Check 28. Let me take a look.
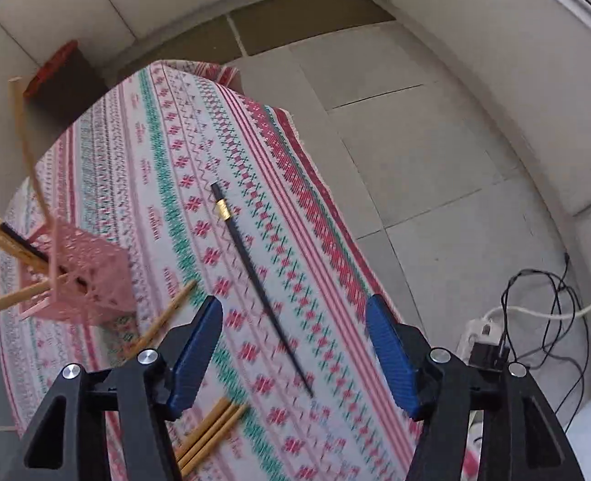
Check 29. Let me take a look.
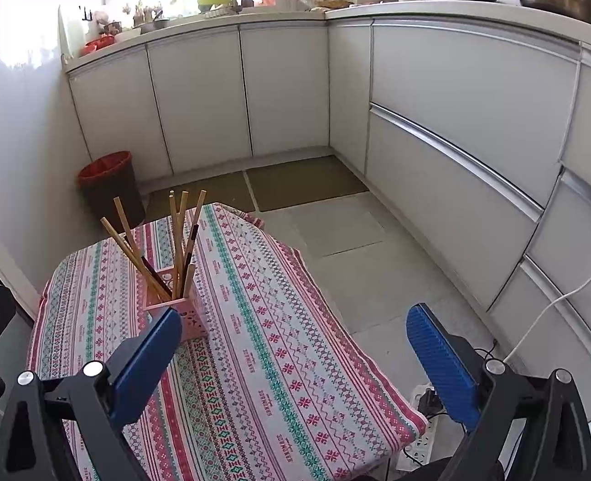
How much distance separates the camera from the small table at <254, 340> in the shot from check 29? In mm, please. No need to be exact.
417
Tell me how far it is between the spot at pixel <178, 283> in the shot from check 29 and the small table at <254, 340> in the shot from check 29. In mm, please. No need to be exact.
145
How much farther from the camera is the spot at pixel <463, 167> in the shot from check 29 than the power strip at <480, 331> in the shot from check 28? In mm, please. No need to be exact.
207
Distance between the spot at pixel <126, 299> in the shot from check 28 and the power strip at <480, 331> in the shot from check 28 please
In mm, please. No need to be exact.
504
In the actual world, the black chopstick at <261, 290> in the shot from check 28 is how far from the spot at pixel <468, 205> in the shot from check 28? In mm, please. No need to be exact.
450
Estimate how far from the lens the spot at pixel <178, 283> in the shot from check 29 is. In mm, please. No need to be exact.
390
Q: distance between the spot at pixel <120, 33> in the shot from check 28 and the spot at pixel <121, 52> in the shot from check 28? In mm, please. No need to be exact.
94
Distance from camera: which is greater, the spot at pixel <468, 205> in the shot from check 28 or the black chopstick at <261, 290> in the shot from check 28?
spot at pixel <468, 205> in the shot from check 28
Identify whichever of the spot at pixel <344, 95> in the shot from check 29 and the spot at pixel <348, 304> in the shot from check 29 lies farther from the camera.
spot at pixel <344, 95> in the shot from check 29
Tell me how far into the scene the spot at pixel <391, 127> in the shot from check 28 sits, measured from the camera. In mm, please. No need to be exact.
549
